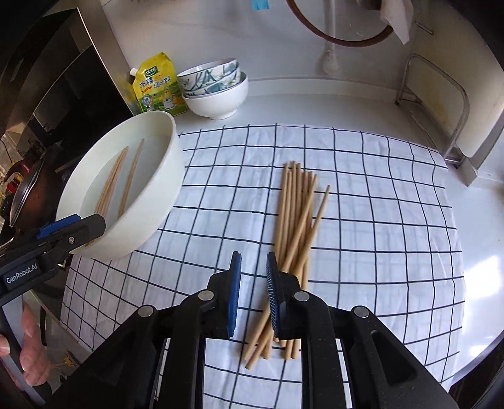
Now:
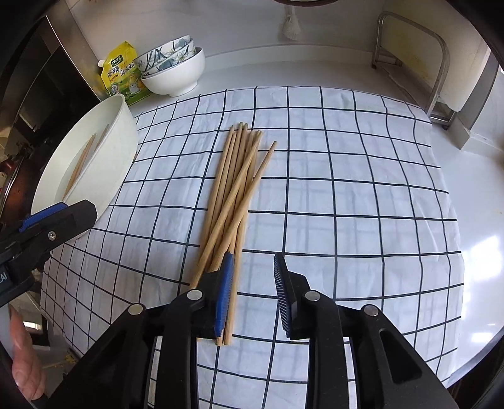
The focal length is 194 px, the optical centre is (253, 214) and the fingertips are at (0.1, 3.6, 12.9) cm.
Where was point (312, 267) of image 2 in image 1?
[359, 293]
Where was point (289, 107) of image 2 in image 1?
[335, 150]
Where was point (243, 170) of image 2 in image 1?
[305, 210]
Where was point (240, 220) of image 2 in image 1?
[306, 256]
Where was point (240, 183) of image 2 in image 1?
[304, 222]
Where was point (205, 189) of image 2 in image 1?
[269, 225]
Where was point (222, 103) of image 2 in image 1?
[273, 138]
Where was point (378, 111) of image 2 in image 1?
[407, 158]
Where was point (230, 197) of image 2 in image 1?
[297, 235]
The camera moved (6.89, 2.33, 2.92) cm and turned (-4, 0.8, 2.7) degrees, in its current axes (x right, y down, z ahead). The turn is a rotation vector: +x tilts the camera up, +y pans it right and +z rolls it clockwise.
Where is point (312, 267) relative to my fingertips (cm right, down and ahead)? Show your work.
Same point in image 1: (359, 293)
Lens distortion: too large to triangulate
Estimated depth ≈ 15.8 cm
Right of the camera ≈ 5.1 cm
Down from the camera ≈ 4.6 cm
From the fingertips = (right, down, depth) - fingertips = (5.1, 4.6, 15.8) - (0.1, 3.6, 12.9) = (5.0, 1.0, 2.9) cm
Between the fingers? no
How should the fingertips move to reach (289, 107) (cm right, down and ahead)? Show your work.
Same point in image 1: (335, 150)
Lens distortion: too large to triangulate
Estimated depth ≈ 23.4 cm
Right of the camera ≈ 5.0 cm
Down from the camera ≈ -14.7 cm
From the fingertips = (right, down, depth) - fingertips = (5.0, -14.7, 23.4) - (0.1, 3.6, 12.9) = (4.9, -18.3, 10.5) cm
Between the fingers? no
